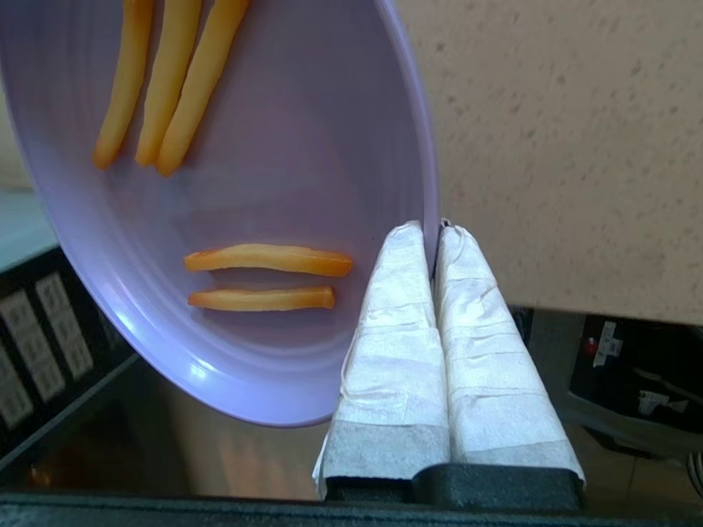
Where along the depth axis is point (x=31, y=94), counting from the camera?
about 20.2 cm
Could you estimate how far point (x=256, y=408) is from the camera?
about 19.0 cm
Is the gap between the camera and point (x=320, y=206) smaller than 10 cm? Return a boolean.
false
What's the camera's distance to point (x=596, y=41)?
about 20.5 cm
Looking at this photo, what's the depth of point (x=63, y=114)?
about 20.8 cm
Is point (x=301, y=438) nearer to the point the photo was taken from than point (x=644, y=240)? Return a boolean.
false
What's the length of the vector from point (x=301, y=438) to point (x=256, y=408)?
about 22.9 cm
